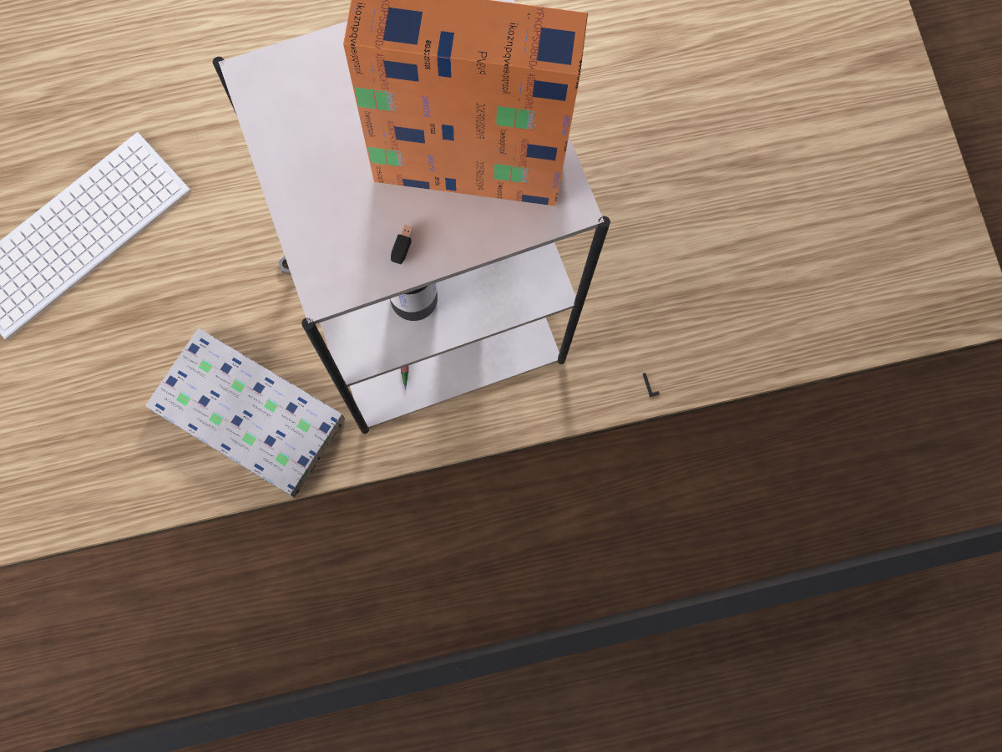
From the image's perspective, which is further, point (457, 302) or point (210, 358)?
point (210, 358)

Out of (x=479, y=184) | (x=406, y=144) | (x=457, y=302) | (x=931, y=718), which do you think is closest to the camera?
(x=406, y=144)

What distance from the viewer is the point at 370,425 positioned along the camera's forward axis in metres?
1.72

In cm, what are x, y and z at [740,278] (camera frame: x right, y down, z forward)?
(37.3, -15.2, 179.1)

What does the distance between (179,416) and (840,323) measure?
1.01 meters

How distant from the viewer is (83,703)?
2.21 m

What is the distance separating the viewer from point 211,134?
1825 millimetres

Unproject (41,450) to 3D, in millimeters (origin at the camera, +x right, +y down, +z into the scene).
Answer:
(-683, 111, 1708)

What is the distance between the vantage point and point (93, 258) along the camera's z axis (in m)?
1.76

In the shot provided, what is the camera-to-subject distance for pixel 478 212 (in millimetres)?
1168

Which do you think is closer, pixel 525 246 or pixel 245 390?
pixel 525 246

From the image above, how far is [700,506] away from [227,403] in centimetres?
104.4

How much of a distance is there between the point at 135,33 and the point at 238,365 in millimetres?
597

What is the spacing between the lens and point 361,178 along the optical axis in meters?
1.17

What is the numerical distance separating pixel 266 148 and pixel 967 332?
114.7 cm

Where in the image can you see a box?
(245, 412)

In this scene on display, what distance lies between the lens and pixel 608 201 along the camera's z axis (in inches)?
71.42

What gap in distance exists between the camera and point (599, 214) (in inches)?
46.06

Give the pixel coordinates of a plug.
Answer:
(402, 246)
